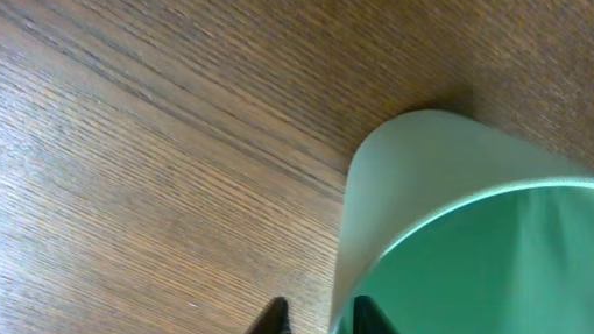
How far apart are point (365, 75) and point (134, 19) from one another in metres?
0.08

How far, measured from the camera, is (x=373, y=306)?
82 millimetres

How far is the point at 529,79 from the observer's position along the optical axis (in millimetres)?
133

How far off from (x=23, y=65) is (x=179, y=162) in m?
0.06

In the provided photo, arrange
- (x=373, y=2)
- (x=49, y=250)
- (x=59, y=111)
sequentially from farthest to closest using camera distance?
(x=49, y=250) > (x=59, y=111) > (x=373, y=2)

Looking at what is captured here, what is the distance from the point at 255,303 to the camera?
183 mm

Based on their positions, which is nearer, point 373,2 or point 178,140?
point 373,2

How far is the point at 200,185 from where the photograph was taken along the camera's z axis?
0.16 meters

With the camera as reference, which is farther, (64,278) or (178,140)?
(64,278)

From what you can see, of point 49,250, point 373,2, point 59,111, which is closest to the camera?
point 373,2

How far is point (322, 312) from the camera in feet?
0.60

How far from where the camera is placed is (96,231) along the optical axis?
172 mm

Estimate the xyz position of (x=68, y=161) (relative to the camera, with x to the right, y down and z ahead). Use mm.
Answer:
(-92, -2, 159)

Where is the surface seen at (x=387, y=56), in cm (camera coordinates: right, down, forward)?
(3.2, -3.9, 13.4)

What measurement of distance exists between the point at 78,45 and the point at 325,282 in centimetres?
13.7

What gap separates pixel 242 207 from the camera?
0.16 metres

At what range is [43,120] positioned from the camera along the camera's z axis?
153 mm

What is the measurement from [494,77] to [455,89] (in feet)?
0.05

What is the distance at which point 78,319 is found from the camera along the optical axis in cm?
19.4

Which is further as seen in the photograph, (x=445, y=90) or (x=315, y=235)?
(x=315, y=235)

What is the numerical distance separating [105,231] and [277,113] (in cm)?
9.5

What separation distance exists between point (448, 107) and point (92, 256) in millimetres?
168

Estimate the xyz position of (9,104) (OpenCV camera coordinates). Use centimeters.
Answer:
(-10.8, -2.4, 15.1)
